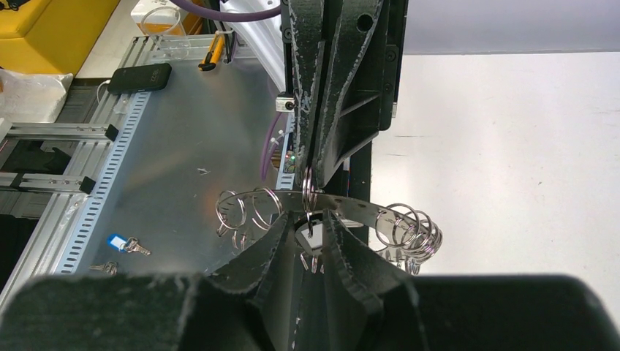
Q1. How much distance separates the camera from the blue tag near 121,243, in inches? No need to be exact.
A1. 22 inches from the camera.

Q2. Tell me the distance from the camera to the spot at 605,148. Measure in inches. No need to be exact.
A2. 20 inches from the camera.

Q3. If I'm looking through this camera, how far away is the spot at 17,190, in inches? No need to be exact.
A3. Around 24 inches.

